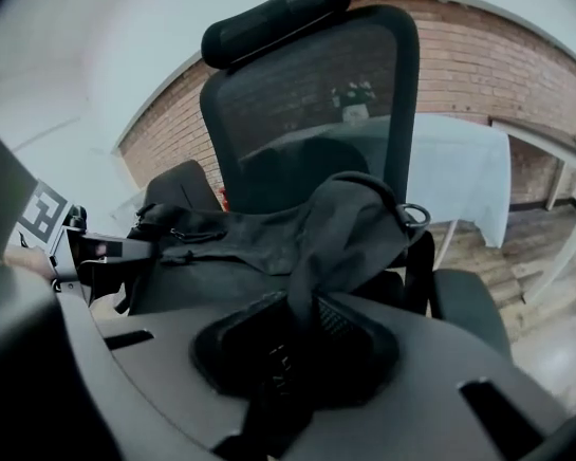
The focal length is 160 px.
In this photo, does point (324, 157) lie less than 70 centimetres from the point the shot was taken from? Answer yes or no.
Yes

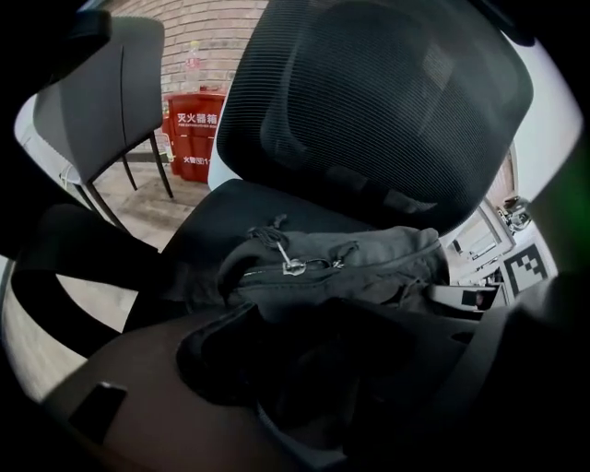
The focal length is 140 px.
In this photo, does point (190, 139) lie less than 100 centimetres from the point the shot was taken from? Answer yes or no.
Yes

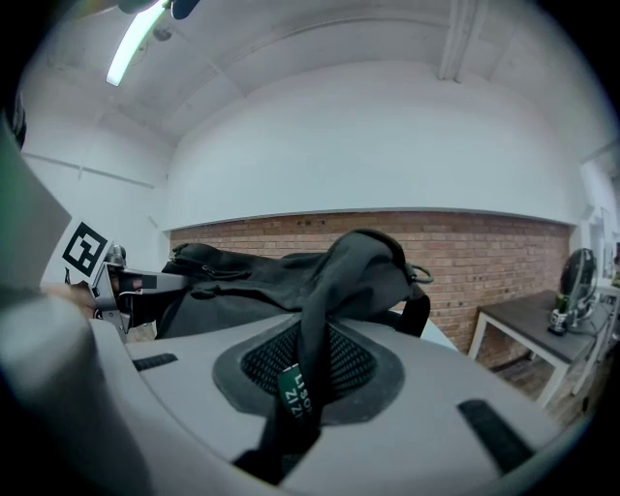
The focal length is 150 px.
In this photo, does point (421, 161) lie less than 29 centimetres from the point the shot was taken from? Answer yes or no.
No

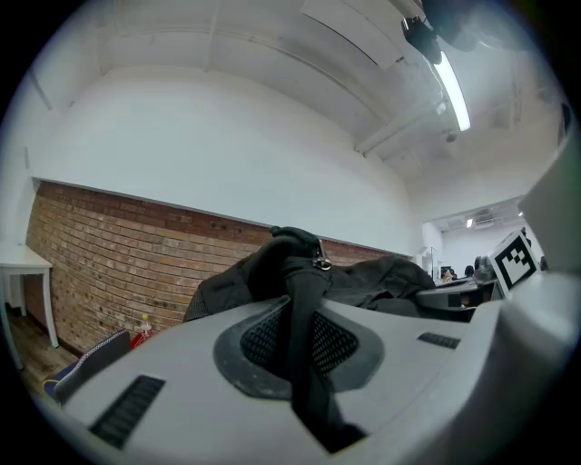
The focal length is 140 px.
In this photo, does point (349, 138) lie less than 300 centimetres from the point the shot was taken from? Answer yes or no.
Yes

